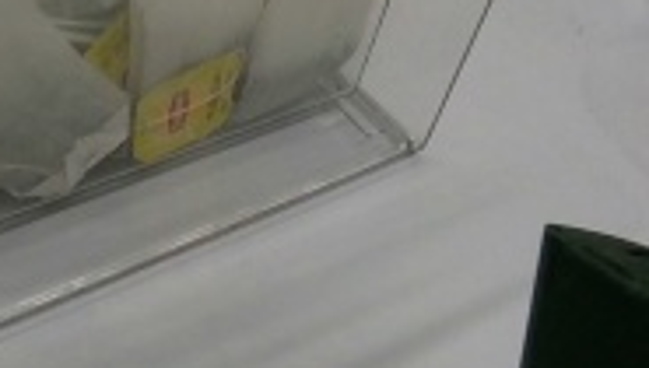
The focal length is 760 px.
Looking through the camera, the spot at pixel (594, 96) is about 0.286 m away.
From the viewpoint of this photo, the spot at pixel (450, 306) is 0.209 m away.
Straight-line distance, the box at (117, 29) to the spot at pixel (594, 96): 0.176 m.
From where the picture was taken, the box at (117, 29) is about 0.176 m away.
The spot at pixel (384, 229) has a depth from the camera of 0.222 m.
